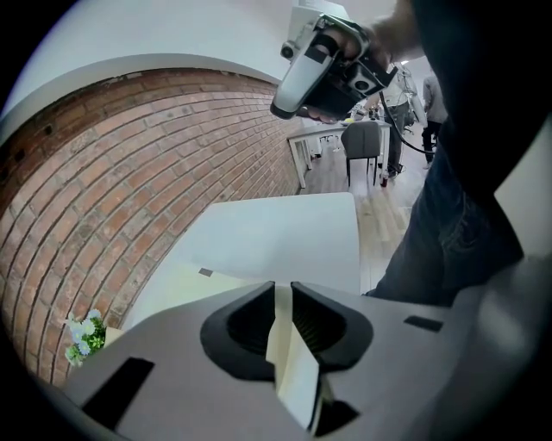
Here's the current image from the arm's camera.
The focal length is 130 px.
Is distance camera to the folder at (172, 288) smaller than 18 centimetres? No
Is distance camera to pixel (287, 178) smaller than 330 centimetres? Yes
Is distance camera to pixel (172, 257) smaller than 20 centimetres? No
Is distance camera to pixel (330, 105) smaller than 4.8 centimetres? No
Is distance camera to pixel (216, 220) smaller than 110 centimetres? Yes
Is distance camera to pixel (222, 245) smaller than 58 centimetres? Yes
